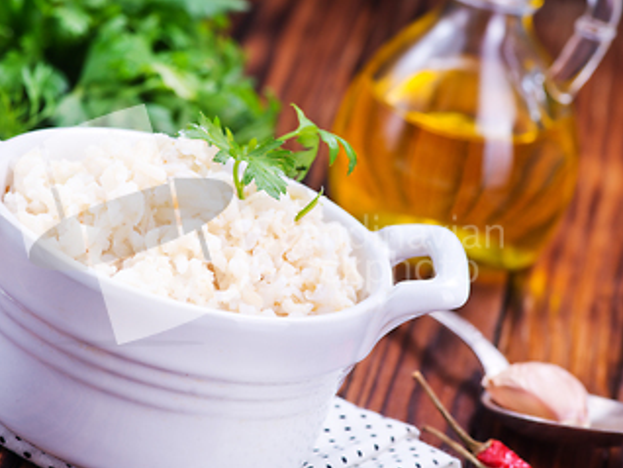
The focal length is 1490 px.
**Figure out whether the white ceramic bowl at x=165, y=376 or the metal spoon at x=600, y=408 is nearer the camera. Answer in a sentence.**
Checking the metal spoon at x=600, y=408 against the white ceramic bowl at x=165, y=376, the one with less depth is the white ceramic bowl.

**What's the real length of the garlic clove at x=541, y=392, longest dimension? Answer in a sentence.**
At its longest, the garlic clove at x=541, y=392 measures roughly 3.0cm.

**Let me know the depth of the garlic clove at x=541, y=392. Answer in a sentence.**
In this image, the depth of the garlic clove at x=541, y=392 is roughly 42.1cm.

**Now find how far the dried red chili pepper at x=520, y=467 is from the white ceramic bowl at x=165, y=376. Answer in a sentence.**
The segment joining the white ceramic bowl at x=165, y=376 and the dried red chili pepper at x=520, y=467 has a length of 11.5cm.

